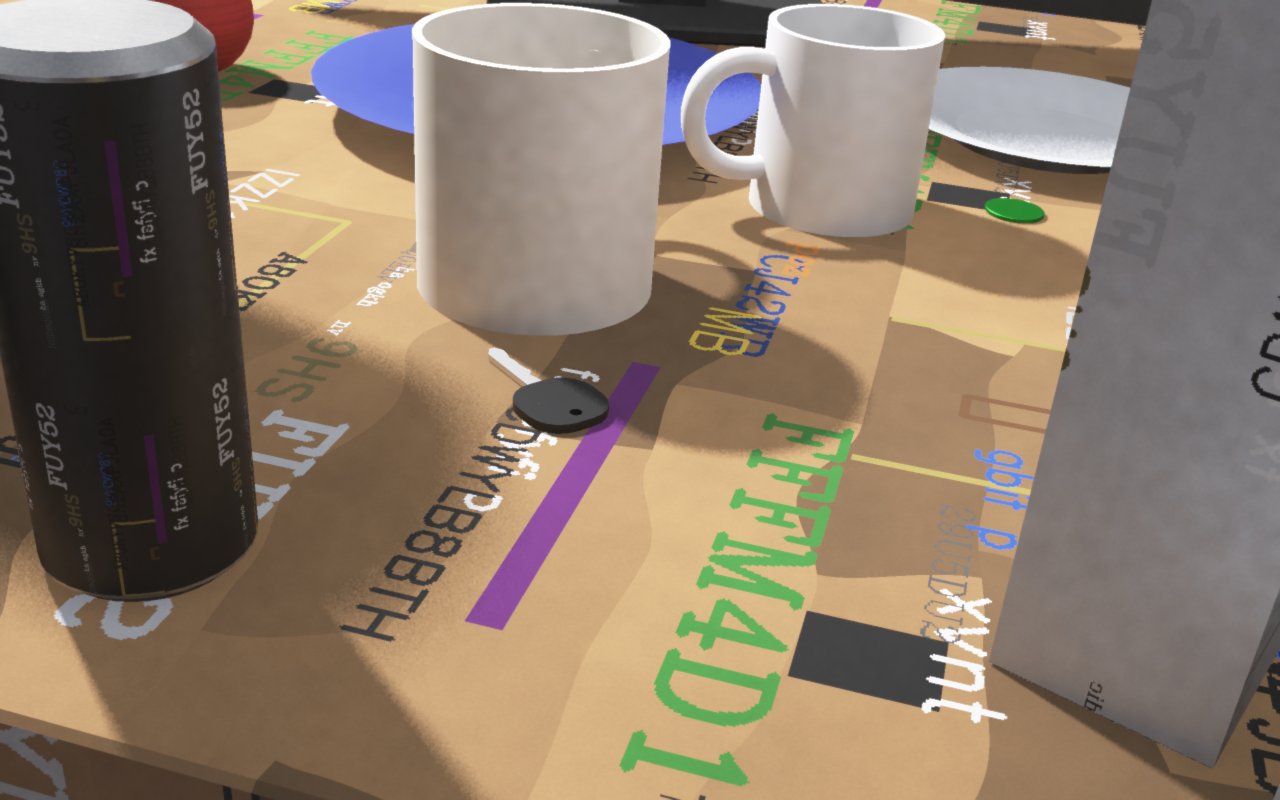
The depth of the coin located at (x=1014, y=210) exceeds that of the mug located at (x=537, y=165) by 16.2cm.
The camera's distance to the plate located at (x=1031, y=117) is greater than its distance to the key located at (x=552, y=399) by 29.3cm.
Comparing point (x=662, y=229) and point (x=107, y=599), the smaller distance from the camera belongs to point (x=107, y=599).
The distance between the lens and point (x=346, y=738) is 29.3cm.
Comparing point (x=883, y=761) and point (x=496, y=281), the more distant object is point (x=496, y=281).
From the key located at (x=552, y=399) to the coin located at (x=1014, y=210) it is 27.4cm.
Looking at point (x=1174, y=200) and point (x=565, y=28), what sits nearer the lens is point (x=1174, y=200).
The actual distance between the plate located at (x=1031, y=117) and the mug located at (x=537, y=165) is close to 37.5cm.
